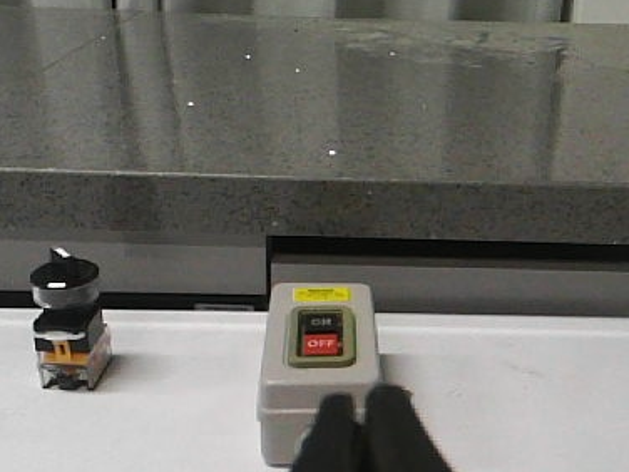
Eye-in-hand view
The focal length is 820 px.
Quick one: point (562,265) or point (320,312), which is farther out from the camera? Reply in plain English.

Comparing how far point (320,312) and point (562,265) are from the camera, the farther is point (562,265).

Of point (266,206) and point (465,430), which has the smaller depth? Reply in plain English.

Point (266,206) and point (465,430) differ in depth, and the closer of them is point (465,430).

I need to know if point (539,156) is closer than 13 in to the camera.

nope

